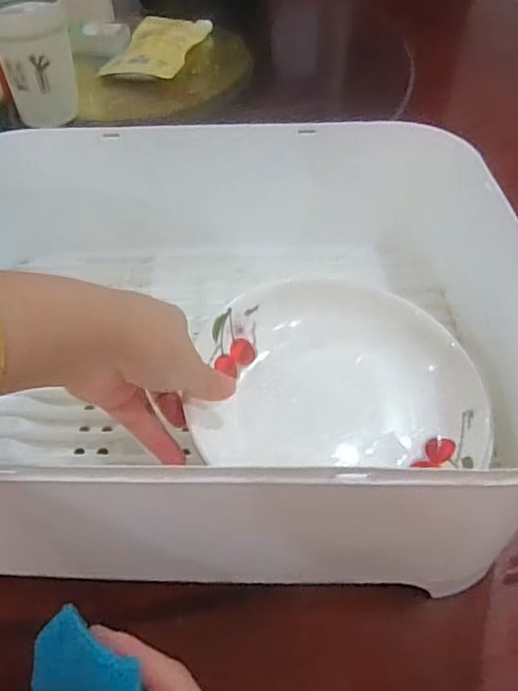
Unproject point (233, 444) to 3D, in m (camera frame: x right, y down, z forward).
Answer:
(-0.016, 0.060, 0.379)

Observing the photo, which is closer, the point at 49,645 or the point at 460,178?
the point at 49,645

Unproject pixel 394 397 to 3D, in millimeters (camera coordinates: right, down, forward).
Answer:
(87, 32, 398)

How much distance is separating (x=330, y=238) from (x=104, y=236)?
204 mm

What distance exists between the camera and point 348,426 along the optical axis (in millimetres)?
395

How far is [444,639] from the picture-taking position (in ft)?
1.183

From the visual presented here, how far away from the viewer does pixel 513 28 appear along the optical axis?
2.946 feet

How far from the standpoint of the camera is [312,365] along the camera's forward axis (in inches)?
16.30

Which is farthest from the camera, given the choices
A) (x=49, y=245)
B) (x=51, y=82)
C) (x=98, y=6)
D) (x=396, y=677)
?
(x=98, y=6)

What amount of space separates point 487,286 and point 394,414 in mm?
109

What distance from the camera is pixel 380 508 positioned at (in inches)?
14.10

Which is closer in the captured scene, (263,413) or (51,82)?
(263,413)

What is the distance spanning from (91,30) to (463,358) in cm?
67.6

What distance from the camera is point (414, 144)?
431 millimetres

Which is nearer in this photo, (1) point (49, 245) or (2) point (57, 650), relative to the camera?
(2) point (57, 650)

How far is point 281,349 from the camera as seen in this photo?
1.373 feet

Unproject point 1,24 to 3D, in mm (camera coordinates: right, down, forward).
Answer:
(-263, -327, 563)

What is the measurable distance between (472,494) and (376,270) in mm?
212

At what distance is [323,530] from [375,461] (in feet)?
0.182

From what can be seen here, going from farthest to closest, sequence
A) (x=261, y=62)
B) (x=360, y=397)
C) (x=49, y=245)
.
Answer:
(x=261, y=62), (x=49, y=245), (x=360, y=397)

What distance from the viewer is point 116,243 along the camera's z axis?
21.35 inches

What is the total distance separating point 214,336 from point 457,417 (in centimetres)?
15.9

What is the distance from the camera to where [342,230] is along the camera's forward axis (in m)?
0.513
